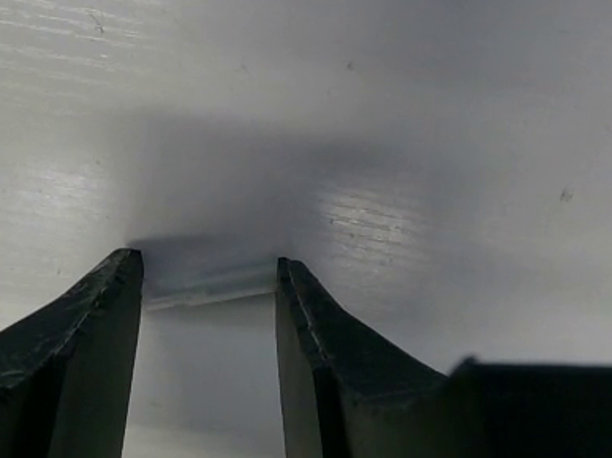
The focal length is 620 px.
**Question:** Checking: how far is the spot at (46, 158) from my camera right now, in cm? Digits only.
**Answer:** 13.5

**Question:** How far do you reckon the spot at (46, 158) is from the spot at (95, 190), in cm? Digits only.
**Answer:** 1.3

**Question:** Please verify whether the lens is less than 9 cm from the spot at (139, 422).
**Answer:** No.

